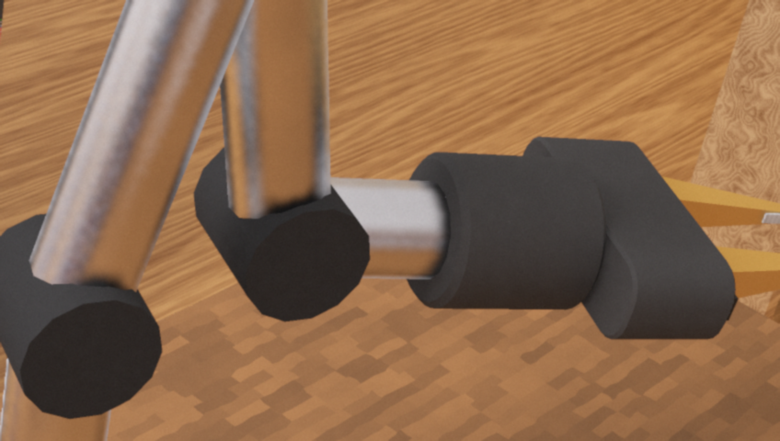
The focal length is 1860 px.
Which has the larger distance to the camera, the spot at x=618, y=293 or the spot at x=332, y=26? Tell me briefly. The spot at x=332, y=26, it's more distant.
What depth would a depth sensor at the camera report for the spot at x=299, y=141? Tell me briefly. Somewhere near 73.0 cm.
What depth does the camera see the spot at x=64, y=346 at? Tell me briefly. About 69.9 cm from the camera.
What's the camera's distance to the spot at x=570, y=292? Tell me briefly. Maybe 82.4 cm.
Along the viewing direction, how far away is the spot at x=93, y=427? Tell me briefly. 74.4 cm from the camera.
Determine whether the spot at x=242, y=130 is located at a distance greater than 55 cm from the camera. Reply YES or NO. YES.
